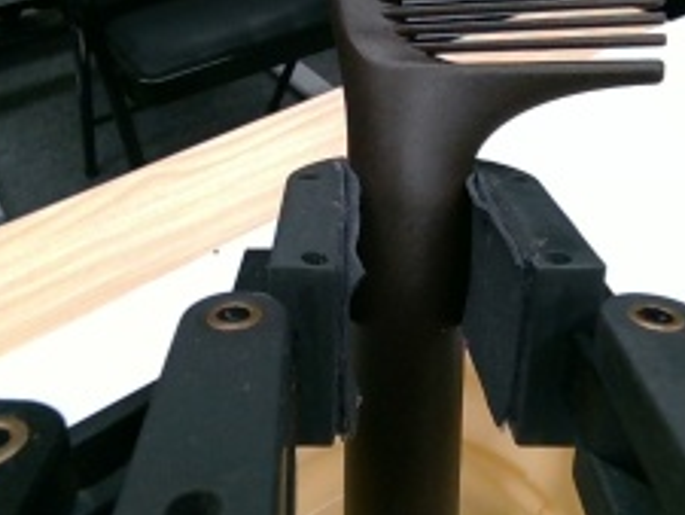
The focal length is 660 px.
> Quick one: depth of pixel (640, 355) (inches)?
Looks like 2.6in.
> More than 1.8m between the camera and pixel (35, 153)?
nope
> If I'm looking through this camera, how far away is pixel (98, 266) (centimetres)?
30.3cm or so.
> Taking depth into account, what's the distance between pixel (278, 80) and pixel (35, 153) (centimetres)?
They're about 53.4cm apart.
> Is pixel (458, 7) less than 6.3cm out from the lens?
nope
